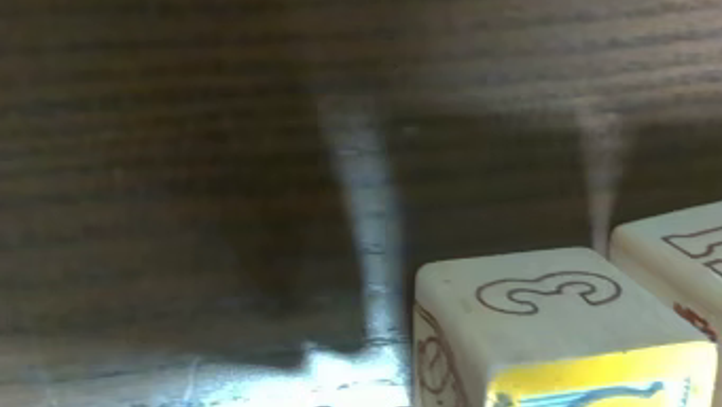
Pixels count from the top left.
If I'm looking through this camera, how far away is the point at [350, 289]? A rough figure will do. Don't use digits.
Ten centimetres.
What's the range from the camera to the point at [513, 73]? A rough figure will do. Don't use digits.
Ten centimetres.
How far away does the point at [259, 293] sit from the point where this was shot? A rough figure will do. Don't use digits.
Ten centimetres.
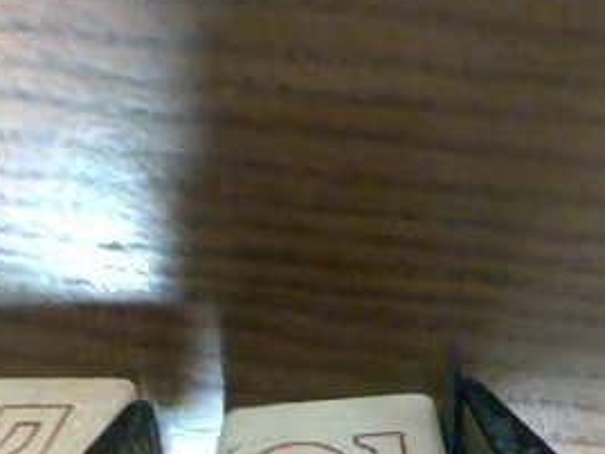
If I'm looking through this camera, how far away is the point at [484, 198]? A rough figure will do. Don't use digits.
Nine centimetres.
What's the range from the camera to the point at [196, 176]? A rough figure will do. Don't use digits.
Nine centimetres.
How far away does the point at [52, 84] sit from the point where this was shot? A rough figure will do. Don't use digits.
Nine centimetres.
